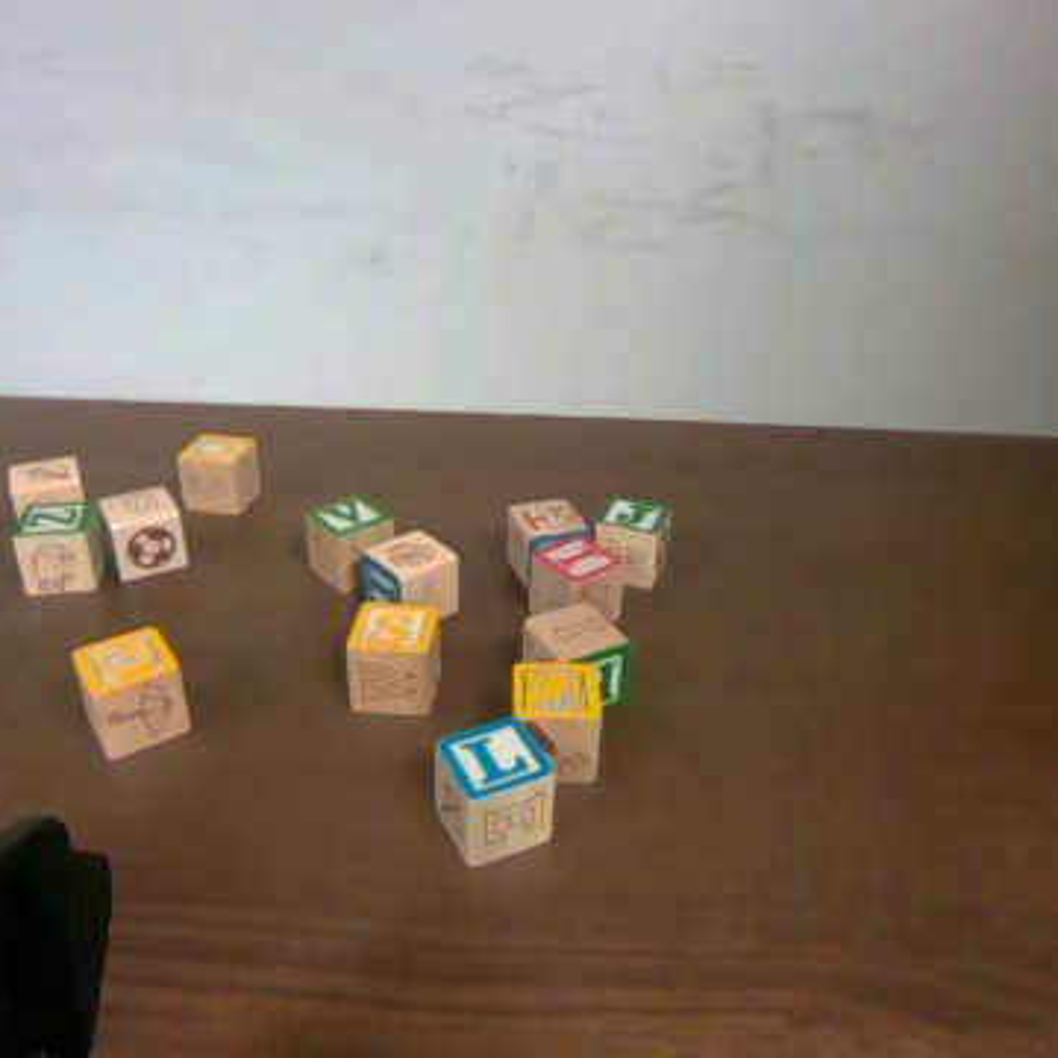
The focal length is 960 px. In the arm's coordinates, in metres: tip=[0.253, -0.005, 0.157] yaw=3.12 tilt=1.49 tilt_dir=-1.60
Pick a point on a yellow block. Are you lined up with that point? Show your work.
Yellow block: at (119, 662)
Where the gripper would land, going straight down: below the image
Error right in the image ~ -0.150 m
Error up in the image ~ 0.205 m
Image right, in the arm's axes = (cos(yaw), sin(yaw)) = (cos(3.12), sin(3.12)) = (-1.000, 0.022)
Image up, in the arm's axes = (-sin(yaw), cos(yaw)) = (-0.022, -1.000)
Move = error right * image right + error up * image up = -0.150 * (-1.000, 0.022) + 0.205 * (-0.022, -1.000) = (0.145, -0.208) m
New position = tip + move = (0.253, -0.005) + (0.145, -0.208) = (0.398, -0.213) m
Length of the move = sqrt(0.145**2 + (-0.208)**2) = 0.254 m
Lined up (within 0.02 m)? 0.254 >= 0.02, so no
